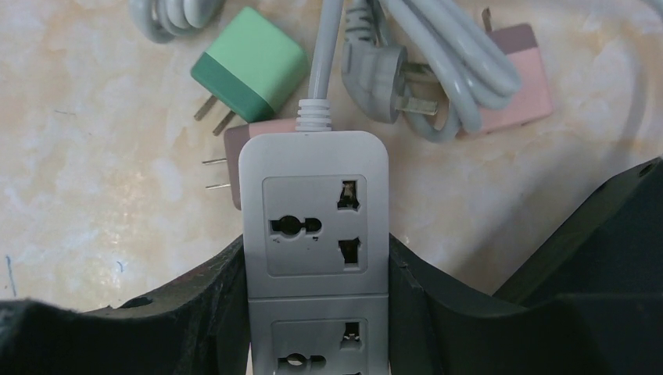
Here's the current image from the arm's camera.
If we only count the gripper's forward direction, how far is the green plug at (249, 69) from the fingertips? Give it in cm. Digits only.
7
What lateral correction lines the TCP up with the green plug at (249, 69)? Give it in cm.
left by 4
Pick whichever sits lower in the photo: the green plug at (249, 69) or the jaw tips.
the jaw tips
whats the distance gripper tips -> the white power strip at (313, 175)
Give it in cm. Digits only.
4
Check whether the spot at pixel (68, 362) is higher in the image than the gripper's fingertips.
no
